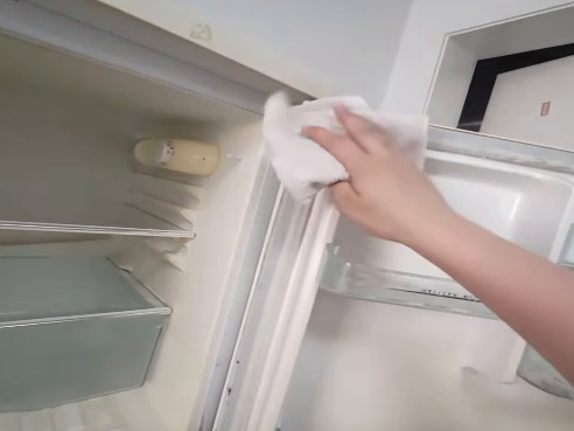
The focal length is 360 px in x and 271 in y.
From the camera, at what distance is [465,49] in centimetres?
127.3

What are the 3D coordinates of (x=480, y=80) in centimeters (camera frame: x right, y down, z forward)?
(75.2, -69.7, 136.0)

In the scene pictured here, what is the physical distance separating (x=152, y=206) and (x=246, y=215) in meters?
0.272

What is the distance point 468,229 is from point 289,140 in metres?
0.160

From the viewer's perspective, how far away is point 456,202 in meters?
0.359

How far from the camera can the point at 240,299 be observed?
0.433m

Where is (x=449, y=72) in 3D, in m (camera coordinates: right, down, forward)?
(0.593, -0.692, 1.285)

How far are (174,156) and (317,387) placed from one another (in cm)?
41.8

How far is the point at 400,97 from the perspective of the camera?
4.320 ft

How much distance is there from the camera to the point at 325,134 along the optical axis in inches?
10.96

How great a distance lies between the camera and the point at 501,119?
1359 millimetres

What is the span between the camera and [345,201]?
0.827 ft

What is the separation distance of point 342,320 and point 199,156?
0.324 metres

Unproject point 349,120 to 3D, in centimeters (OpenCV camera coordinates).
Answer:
(5.1, -10.2, 29.1)

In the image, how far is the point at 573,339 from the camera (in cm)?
16.5

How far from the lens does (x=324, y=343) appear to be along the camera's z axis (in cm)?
39.5
